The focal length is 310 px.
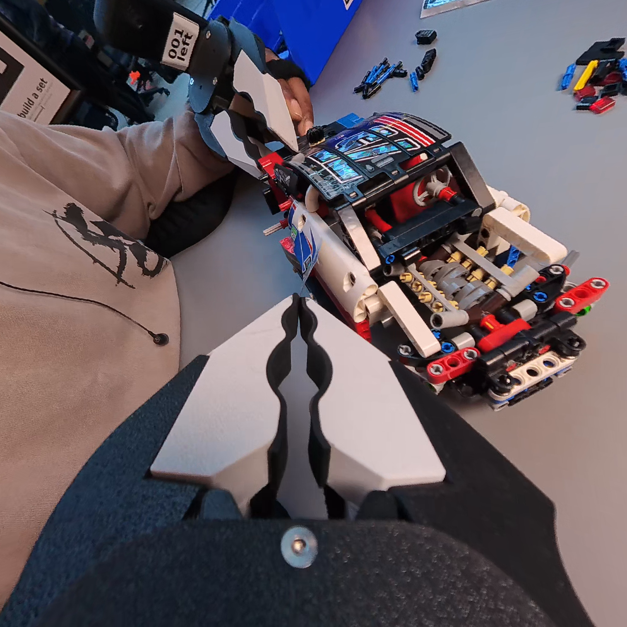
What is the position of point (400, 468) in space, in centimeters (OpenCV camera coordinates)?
(1.8, 3.3, 6.4)

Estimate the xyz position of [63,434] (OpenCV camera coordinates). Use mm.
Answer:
(-205, 100, 241)

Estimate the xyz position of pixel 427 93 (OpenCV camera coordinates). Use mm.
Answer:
(104, -202, 305)

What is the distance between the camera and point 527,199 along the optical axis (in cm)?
20.8

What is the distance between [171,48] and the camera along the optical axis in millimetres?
280

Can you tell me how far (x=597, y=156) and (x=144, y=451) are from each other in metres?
0.273

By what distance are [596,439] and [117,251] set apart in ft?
1.451

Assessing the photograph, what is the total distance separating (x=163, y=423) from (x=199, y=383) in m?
0.014

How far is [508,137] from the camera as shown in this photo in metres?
0.237

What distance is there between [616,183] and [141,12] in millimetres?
345

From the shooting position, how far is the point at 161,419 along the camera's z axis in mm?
73

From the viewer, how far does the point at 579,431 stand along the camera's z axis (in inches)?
5.70

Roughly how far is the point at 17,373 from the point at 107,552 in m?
0.275

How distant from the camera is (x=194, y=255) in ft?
1.361

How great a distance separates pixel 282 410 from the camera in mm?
77

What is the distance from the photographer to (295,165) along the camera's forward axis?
194 millimetres

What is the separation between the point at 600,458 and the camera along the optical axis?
138 mm
